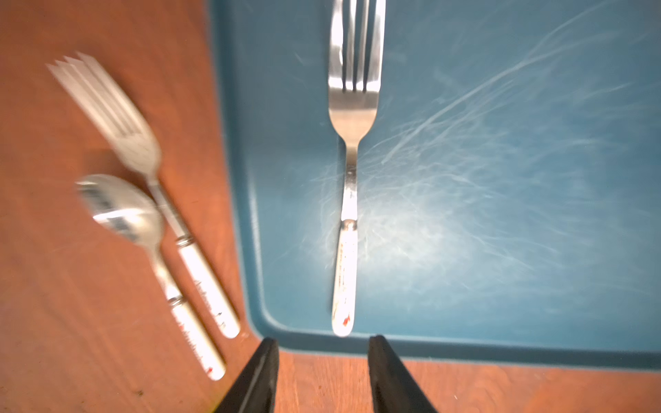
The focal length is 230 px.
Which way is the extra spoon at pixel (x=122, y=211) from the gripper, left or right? Left.
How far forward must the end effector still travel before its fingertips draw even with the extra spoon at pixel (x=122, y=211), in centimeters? 6.2 cm.
